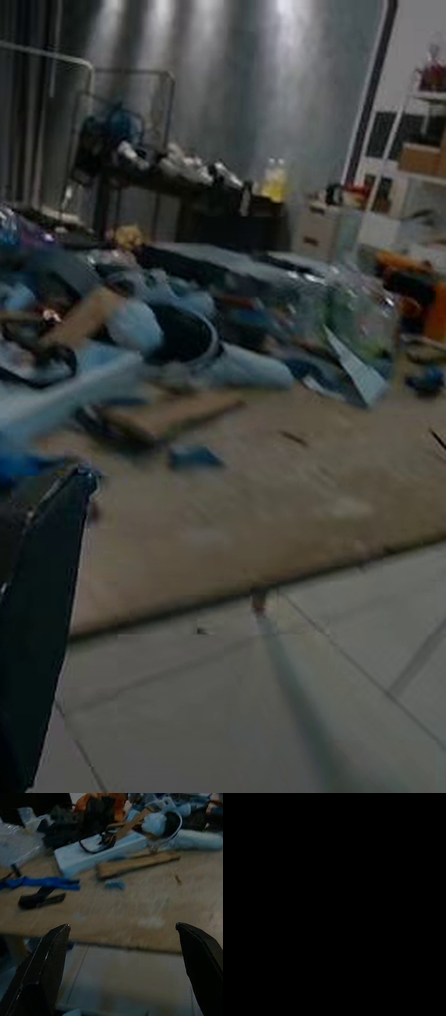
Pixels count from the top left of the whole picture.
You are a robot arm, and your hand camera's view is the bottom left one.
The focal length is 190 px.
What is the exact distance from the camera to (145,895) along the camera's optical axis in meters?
0.25

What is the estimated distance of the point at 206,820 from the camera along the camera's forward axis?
0.36 metres

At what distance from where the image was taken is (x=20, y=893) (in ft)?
1.02

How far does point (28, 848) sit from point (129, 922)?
0.34m

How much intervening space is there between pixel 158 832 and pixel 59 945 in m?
0.35

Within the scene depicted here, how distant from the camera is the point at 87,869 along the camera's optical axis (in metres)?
0.33

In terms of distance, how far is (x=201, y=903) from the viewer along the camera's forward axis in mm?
219

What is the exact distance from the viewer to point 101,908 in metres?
0.24

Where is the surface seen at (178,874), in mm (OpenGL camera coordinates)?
(96, 43, -272)

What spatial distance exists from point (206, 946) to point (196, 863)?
0.779 feet

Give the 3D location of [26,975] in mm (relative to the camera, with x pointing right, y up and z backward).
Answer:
(-30, -25, -67)

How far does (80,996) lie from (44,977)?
0.95 m

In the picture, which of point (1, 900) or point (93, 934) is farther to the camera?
point (1, 900)

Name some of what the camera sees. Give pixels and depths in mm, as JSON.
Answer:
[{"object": "blue strap", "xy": [30, 884], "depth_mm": 321}, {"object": "white block", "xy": [99, 849], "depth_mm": 352}]

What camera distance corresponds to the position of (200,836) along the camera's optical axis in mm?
326

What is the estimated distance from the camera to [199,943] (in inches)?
3.31

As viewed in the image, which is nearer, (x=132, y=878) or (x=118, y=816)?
(x=132, y=878)

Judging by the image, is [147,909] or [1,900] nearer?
[147,909]
